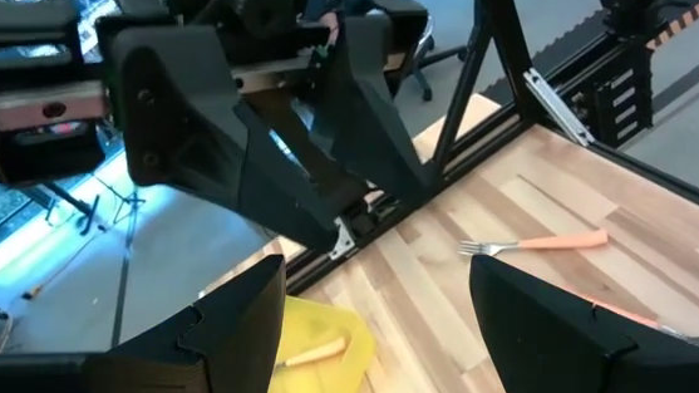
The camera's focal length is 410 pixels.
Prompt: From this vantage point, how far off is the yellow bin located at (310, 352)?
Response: 64.0 cm.

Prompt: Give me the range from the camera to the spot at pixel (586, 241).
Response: The spot at pixel (586, 241) sits about 54.2 cm away.

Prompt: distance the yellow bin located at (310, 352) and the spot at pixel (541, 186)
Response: Straight line: 44.9 cm.

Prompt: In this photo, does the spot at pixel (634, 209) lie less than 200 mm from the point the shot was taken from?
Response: nope

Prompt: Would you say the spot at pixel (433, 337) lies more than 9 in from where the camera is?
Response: yep

